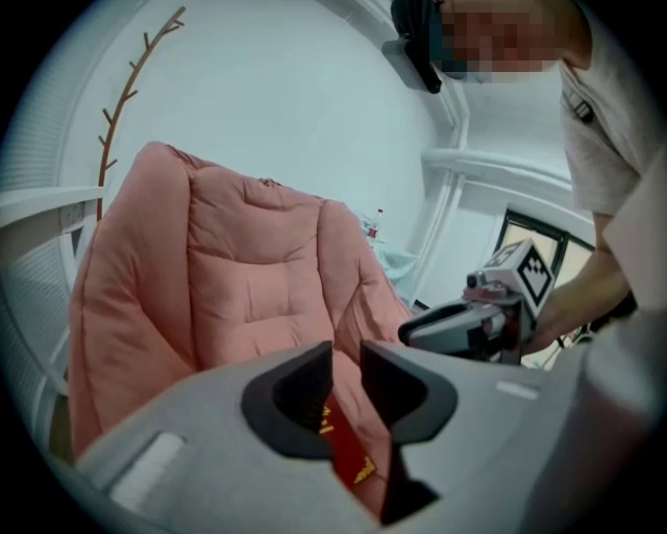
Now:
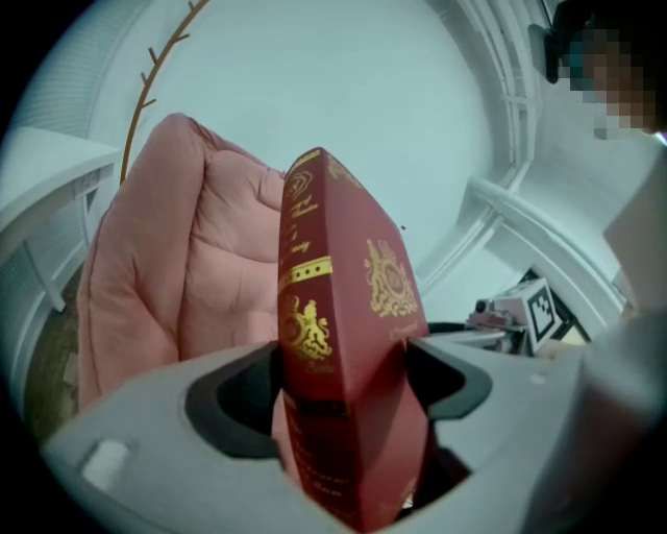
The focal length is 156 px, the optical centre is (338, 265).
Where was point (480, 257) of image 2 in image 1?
[458, 217]
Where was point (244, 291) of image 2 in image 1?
[254, 296]
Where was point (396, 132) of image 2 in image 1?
[343, 133]
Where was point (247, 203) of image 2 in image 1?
[237, 206]
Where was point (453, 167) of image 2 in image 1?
[403, 147]
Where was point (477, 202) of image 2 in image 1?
[437, 171]
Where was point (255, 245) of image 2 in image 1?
[254, 246]
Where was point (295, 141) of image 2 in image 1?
[257, 166]
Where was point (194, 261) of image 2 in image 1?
[195, 273]
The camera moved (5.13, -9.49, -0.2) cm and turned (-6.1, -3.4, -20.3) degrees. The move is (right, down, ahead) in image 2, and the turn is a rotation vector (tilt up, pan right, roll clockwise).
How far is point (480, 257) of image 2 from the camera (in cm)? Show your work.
Same point in image 1: (458, 217)
Lens distortion: too large to triangulate
Estimated depth ≈ 158.5 cm
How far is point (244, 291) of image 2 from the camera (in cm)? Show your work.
Same point in image 1: (254, 296)
Lens distortion: too large to triangulate
Estimated depth ≈ 35.0 cm
